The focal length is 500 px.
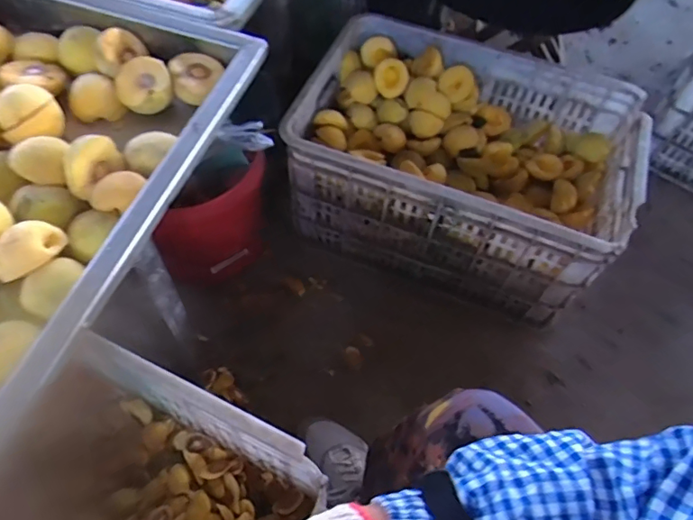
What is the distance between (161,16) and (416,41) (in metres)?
0.472

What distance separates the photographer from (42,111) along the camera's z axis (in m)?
0.510

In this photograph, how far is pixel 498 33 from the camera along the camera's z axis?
118.2 cm

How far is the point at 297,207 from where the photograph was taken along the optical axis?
886 mm

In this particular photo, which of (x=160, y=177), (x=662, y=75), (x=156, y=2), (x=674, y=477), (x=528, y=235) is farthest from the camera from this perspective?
(x=662, y=75)

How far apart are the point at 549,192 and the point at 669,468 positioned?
66.4cm

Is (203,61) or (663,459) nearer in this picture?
(663,459)

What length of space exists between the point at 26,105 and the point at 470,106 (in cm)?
69.4

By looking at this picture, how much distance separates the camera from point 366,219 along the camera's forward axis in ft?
2.808

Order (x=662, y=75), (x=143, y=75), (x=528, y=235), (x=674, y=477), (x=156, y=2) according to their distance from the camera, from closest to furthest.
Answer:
1. (x=674, y=477)
2. (x=143, y=75)
3. (x=156, y=2)
4. (x=528, y=235)
5. (x=662, y=75)

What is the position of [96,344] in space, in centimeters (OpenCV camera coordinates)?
(-30.9, 10.5, 62.3)

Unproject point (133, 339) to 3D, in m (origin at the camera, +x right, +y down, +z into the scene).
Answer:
(-0.272, 0.101, 0.643)

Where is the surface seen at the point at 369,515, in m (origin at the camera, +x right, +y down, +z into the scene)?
(0.013, 0.151, 0.296)

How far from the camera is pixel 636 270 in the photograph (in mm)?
1168

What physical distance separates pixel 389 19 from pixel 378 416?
0.687m

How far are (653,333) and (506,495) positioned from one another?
2.785 feet

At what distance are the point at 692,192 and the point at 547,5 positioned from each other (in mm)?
633

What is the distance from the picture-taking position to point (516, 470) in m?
0.302

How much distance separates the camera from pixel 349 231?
894mm

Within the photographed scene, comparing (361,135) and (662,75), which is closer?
(361,135)

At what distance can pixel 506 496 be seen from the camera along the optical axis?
0.949ft

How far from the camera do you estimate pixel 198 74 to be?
554 mm

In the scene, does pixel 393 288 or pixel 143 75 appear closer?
pixel 143 75
